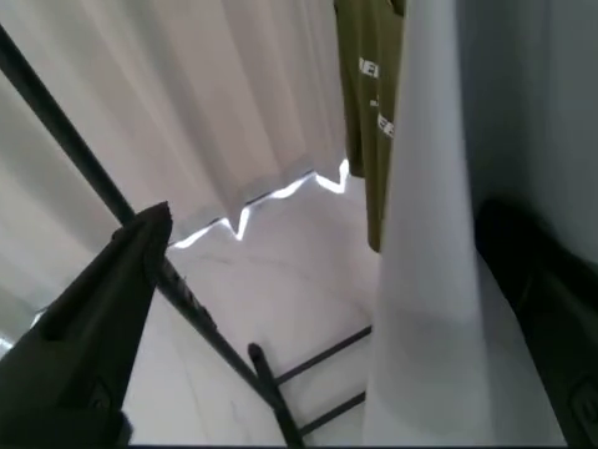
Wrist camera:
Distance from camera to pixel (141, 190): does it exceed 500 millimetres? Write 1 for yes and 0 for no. 1
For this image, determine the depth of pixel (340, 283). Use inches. The camera is 49.0 inches from pixel (340, 283).
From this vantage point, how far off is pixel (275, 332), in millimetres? The camera is 1184 millimetres from pixel (275, 332).
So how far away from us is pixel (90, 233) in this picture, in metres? I'd estimate 1.213 metres.
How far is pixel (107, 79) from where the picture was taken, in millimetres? I'd estimate 1015 millimetres.
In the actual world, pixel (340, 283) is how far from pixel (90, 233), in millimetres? 780 millimetres or so.
